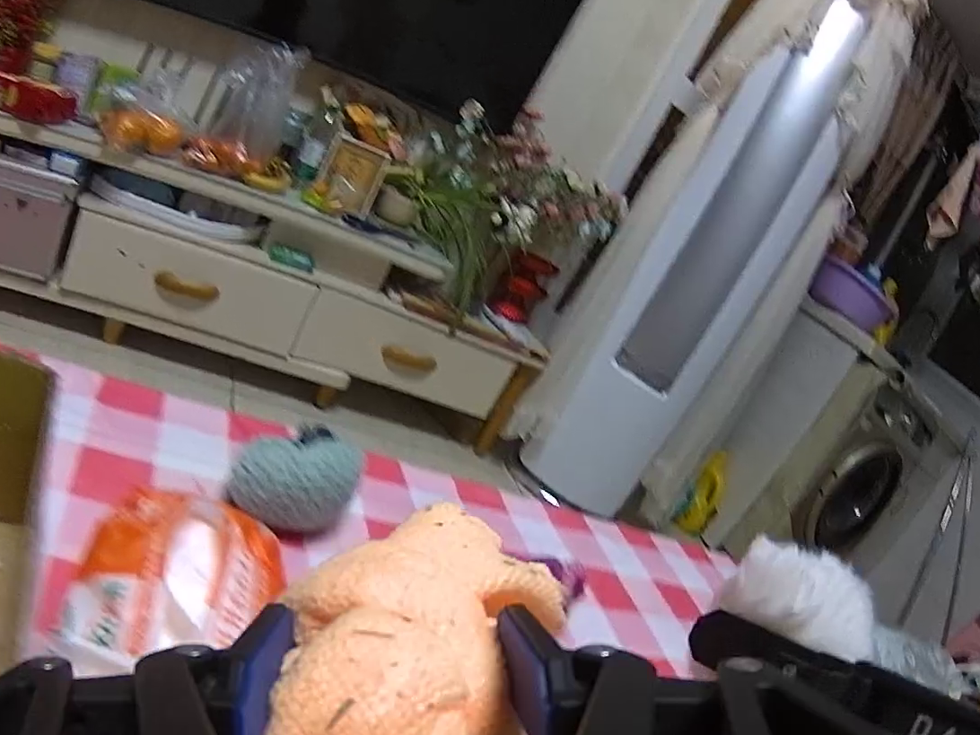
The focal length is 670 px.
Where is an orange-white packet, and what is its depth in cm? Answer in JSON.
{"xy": [174, 583], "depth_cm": 25.0}
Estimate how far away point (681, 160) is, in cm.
134.0
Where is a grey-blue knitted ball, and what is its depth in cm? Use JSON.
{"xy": [295, 484], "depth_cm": 40.6}
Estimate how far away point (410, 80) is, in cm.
134.2
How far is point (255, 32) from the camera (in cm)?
120.5
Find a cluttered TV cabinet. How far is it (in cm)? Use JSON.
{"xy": [223, 275], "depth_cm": 127.2}
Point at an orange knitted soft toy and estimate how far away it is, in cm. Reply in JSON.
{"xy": [403, 642], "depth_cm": 12.0}
